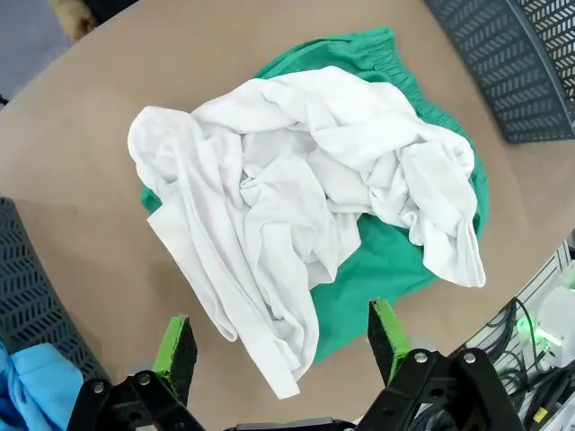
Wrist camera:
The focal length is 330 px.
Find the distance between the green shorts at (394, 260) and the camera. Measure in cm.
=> It's roughly 30.4 cm from the lens.
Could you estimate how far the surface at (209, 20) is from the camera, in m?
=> 0.317 m.
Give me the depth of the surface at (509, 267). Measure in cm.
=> Close to 37.5 cm.
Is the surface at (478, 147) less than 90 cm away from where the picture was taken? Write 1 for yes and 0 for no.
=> 1
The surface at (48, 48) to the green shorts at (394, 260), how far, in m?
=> The distance is about 1.659 m.
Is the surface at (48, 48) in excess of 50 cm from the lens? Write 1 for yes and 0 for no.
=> 1
